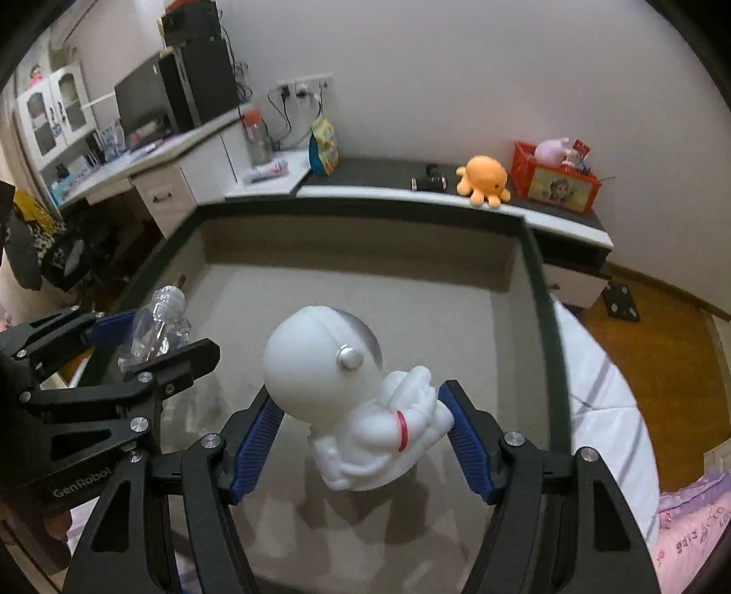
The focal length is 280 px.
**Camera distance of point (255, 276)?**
Approximately 22.6 centimeters.

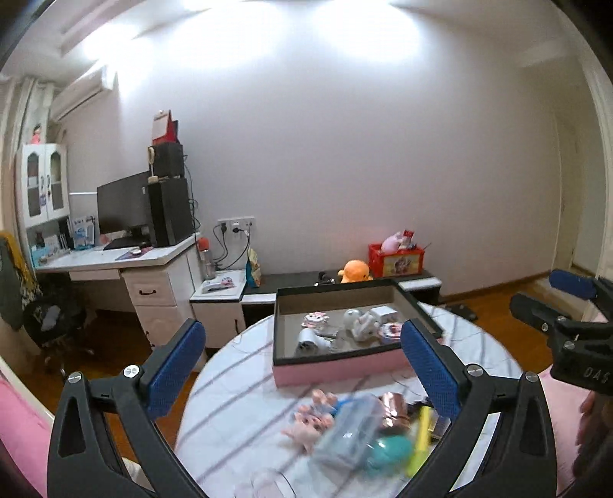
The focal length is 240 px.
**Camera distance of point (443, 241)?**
Approximately 155.3 centimeters.

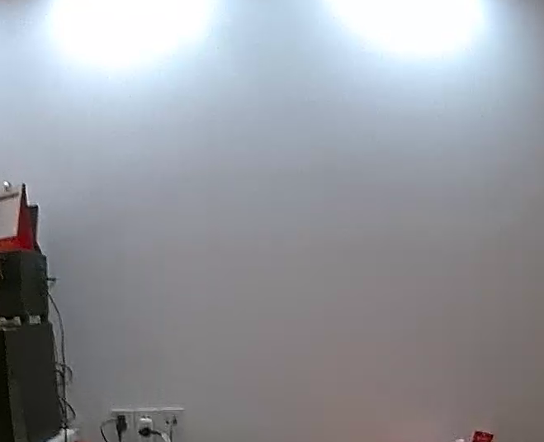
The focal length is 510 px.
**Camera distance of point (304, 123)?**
Approximately 173.1 centimeters.

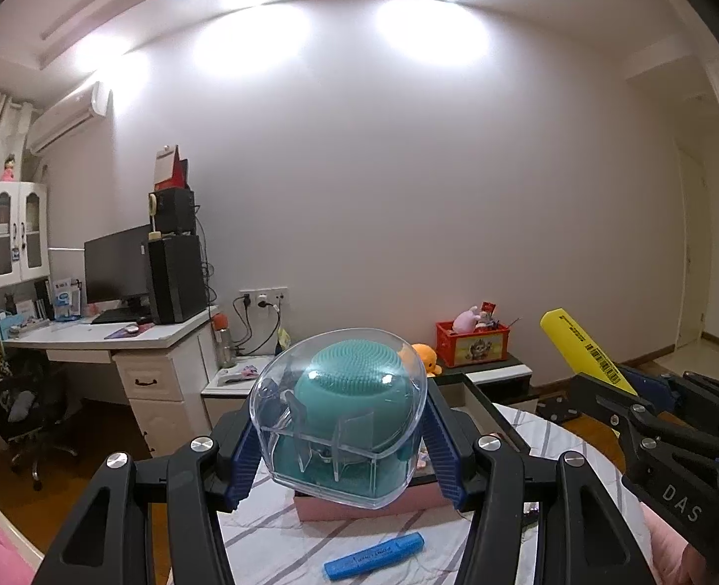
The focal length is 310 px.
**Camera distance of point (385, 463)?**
Approximately 7.9 centimeters.

